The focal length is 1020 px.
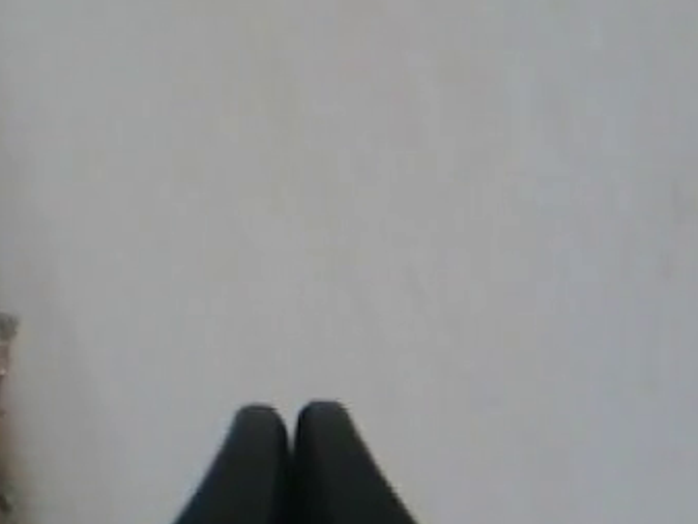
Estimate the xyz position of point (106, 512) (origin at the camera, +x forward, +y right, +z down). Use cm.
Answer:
(29.4, -6.9, 7.2)

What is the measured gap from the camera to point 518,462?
303mm

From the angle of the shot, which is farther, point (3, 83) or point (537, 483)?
point (537, 483)

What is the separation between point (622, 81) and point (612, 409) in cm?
9.4

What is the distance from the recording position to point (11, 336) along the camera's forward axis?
0.284 m

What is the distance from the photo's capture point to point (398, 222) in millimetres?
288

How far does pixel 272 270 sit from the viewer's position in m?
0.287

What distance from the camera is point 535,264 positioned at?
0.964ft

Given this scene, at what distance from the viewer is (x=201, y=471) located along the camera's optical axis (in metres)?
0.295

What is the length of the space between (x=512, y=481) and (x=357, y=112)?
11.6 cm

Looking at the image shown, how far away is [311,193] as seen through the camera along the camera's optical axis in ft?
0.932

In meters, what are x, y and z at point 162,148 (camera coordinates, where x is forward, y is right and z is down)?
(0.278, -0.051, -0.031)

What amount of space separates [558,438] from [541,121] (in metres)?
0.092

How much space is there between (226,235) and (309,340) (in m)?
0.038

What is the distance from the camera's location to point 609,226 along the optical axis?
0.965 ft

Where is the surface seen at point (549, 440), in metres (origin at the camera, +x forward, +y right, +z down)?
(0.303, 0.058, 0.051)

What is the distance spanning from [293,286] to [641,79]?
0.114m

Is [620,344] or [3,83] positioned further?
[620,344]

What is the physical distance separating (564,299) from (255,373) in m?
0.091

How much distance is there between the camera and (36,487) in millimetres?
292
